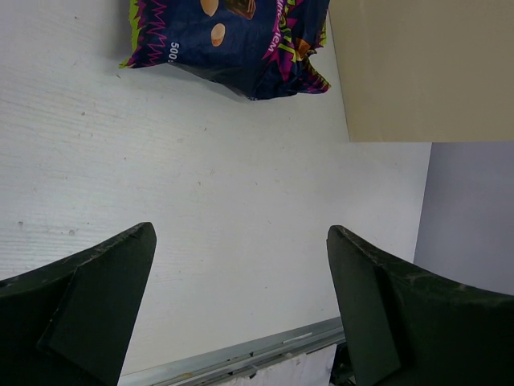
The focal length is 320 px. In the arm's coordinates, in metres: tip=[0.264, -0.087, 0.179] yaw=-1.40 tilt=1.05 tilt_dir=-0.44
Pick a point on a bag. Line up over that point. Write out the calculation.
Bag: at (252, 46)
Going straight down, the gripper lands at: (109, 203)
Offset right in the picture ≈ 0.104 m
Offset up in the picture ≈ 0.136 m
Picture right, in the arm's axes = (cos(yaw), sin(yaw)) = (cos(-1.40), sin(-1.40)) = (0.170, -0.985)
Picture up, in the arm's axes = (-sin(yaw), cos(yaw)) = (0.985, 0.170)
Move = offset right · picture right + offset up · picture up = 0.104 · (0.170, -0.985) + 0.136 · (0.985, 0.170) = (0.152, -0.079) m
New position = tip + move = (0.264, -0.087) + (0.152, -0.079) = (0.416, -0.166) m
Distance to move = √(0.152² + (-0.079)²) = 0.171 m
Lined up before the move (within 0.02 m)? 0.171 ≥ 0.02, so no
